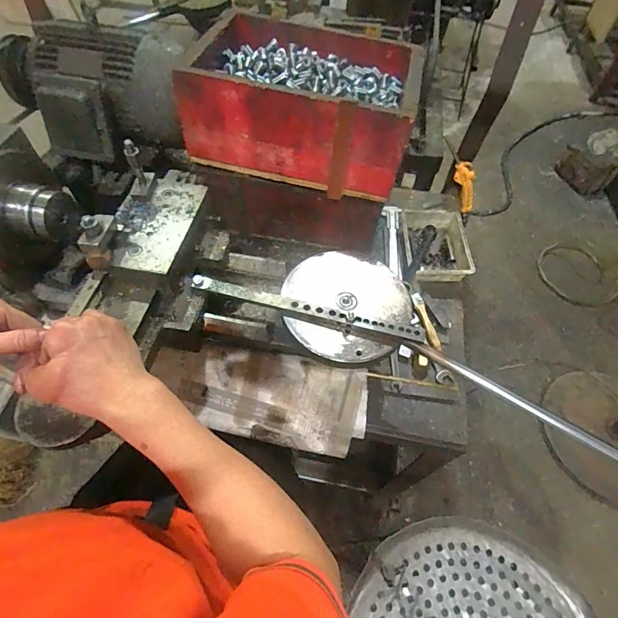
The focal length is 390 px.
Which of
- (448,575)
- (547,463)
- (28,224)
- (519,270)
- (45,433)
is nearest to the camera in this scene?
(45,433)

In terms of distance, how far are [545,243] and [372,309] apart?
1.729m

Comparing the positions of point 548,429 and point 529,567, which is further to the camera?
point 548,429

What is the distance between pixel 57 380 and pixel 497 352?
1539 millimetres

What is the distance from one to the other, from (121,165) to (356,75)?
47.5cm

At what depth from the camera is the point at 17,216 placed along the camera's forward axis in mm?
519

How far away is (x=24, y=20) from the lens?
3.129ft

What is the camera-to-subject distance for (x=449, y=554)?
1.986ft

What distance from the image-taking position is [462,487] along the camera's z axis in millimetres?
1260

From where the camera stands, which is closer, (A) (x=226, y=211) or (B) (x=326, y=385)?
(B) (x=326, y=385)

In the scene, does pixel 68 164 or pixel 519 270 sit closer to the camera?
pixel 68 164

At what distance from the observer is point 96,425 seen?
0.431 meters

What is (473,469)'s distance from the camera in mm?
1284

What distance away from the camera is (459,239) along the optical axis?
2.672 feet

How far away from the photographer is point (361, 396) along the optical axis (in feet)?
1.991

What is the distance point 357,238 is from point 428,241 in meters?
0.151

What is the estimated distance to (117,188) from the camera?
0.780m

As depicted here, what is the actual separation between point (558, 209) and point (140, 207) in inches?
85.91

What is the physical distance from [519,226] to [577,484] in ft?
4.026

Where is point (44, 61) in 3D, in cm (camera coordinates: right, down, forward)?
(-47.7, -44.6, 69.5)

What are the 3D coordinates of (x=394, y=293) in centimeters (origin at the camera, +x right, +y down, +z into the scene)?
(12.9, -2.3, 58.0)

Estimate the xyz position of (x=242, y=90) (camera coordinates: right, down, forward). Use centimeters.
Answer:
(-9.7, -31.8, 56.1)

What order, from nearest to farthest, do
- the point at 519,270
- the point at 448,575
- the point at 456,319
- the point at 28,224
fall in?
the point at 28,224 → the point at 448,575 → the point at 456,319 → the point at 519,270
